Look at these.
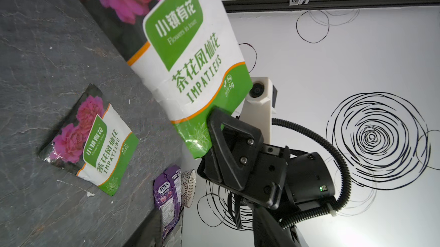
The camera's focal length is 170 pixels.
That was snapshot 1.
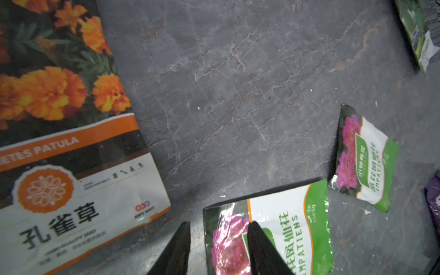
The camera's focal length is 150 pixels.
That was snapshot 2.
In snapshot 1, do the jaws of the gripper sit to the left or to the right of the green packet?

Right.

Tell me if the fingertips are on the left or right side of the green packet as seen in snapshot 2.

Left.

